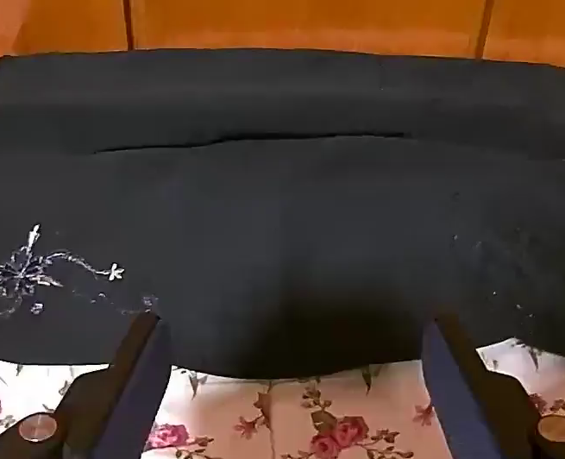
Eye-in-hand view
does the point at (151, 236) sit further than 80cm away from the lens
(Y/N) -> N
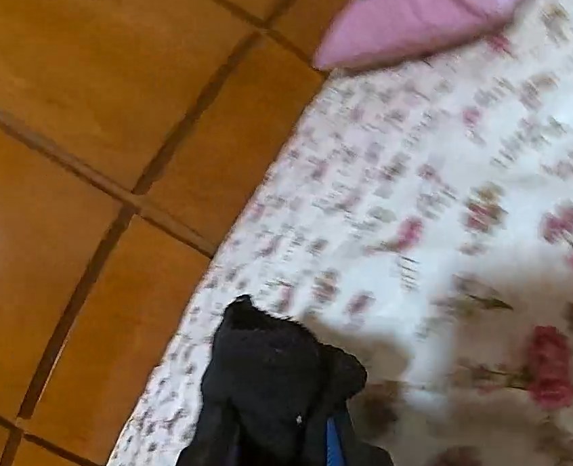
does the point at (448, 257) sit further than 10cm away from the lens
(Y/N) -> Y
